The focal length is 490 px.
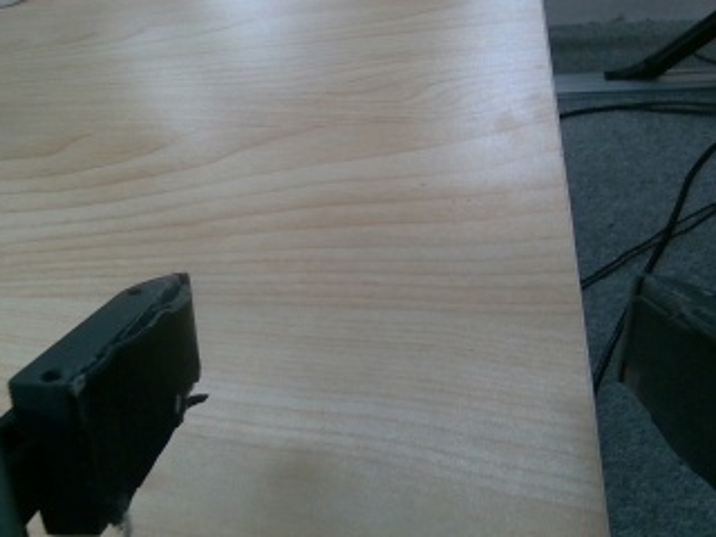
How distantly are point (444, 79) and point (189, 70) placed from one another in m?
0.126

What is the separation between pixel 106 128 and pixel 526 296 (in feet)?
0.633

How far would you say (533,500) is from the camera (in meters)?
0.098

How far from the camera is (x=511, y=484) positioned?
0.101 metres

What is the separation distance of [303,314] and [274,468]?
0.042m

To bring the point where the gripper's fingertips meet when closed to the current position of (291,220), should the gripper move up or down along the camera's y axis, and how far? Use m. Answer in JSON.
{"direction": "up", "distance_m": 0.022}

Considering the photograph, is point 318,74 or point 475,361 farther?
point 318,74

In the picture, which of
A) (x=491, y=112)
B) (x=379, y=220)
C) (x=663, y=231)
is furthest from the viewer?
(x=663, y=231)

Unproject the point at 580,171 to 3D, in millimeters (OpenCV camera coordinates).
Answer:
(451, -197, 972)

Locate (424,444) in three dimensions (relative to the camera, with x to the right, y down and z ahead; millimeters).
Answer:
(15, 39, 109)

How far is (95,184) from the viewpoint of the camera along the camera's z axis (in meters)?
0.192

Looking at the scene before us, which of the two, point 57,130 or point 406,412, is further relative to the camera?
point 57,130

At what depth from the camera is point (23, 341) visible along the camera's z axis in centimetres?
14.8

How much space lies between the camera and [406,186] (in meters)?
0.161

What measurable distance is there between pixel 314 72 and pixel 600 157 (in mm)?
939

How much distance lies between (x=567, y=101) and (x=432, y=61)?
1054 millimetres

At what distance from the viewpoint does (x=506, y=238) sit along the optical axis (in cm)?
14.1

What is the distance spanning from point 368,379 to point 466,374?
0.079ft

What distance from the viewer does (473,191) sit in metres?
0.155

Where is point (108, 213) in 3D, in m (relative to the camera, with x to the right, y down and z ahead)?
(-0.091, -0.020, 0.180)

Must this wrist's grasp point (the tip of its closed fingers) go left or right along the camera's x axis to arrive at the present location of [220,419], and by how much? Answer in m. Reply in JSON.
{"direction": "left", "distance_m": 0.045}

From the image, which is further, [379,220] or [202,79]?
[202,79]

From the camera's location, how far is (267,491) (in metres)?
0.108

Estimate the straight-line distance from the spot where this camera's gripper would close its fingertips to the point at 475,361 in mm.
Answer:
25

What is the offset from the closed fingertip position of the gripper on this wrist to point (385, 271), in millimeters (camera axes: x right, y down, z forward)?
(-3, -5, 29)

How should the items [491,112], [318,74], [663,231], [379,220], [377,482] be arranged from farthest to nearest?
1. [663,231]
2. [318,74]
3. [491,112]
4. [379,220]
5. [377,482]

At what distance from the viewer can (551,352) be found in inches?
4.61
